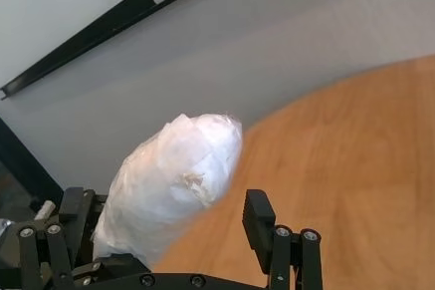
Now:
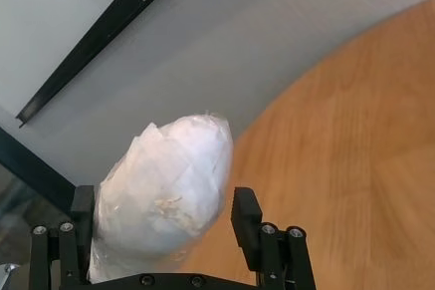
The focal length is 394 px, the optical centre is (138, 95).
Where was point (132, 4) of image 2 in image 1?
[145, 5]
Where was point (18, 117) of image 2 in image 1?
[2, 89]
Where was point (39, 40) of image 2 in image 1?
[43, 19]
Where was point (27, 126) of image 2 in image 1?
[9, 99]
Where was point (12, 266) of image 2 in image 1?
[8, 222]
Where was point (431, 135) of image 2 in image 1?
[394, 177]
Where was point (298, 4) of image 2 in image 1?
[299, 38]
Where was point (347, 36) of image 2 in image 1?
[337, 76]
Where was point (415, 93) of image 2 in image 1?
[387, 139]
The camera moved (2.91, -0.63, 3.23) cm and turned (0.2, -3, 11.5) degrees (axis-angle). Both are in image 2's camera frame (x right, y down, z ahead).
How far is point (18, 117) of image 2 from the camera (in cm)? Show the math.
Same point in image 1: (2, 89)
Lens distortion: small
With the camera's turn undone = (2, 89) rotated by (-0.2, 3, -11.5) degrees = (26, 115)
Shift in x = 26 - 18 = 8 px, too small to triangulate
Depth by eye ≈ 196.3 cm
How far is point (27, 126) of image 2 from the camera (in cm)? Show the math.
Same point in image 1: (9, 99)
Lens distortion: small
With the camera's turn undone = (9, 99) rotated by (-0.2, 3, -11.5) degrees = (35, 124)
Shift in x = 35 - 27 = 8 px, too small to triangulate
Depth by eye ≈ 200.0 cm
